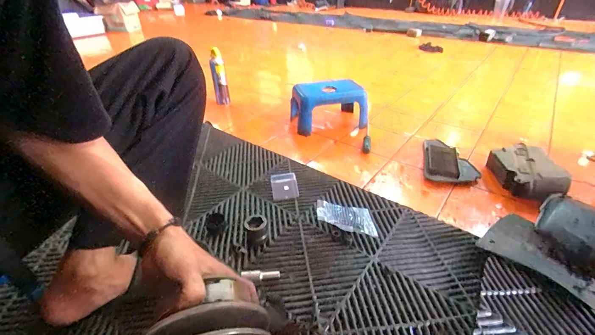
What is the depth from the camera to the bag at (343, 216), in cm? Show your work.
Opposite edges: (316, 210), (374, 224)
True span parallel to the image plane ≈ 14.2 cm
Span in the image = √((374 - 316)² + (224 - 210)²) = 60 px
Focal length ≈ 290 px
Depth = focal length × true span / span in the image = 290 × 14.2 / 60 = 68.6 cm
